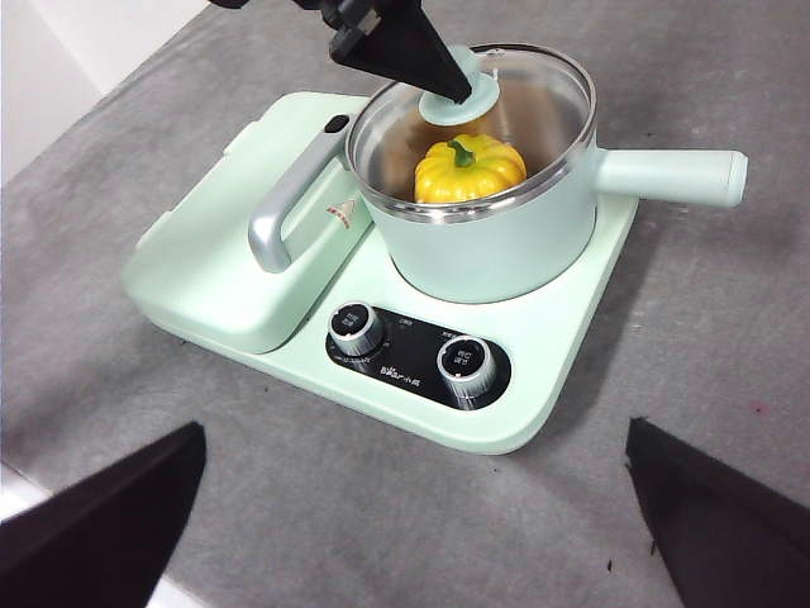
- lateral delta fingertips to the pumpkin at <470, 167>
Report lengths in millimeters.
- Right 36 millimeters
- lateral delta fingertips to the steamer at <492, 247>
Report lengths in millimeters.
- Right 46 millimeters
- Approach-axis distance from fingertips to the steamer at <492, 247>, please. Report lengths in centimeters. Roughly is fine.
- 22 centimeters
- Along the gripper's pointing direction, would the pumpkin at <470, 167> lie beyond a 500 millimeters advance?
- No
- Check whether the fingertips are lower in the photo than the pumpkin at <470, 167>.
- Yes
